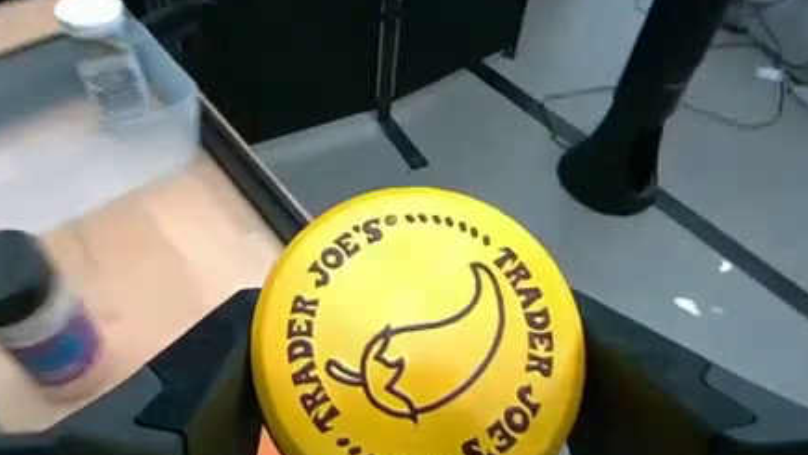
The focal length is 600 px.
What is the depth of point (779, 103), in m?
1.838
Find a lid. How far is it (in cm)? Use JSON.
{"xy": [418, 327], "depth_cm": 8.0}
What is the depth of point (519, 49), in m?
1.995
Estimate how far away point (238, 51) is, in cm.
138.6
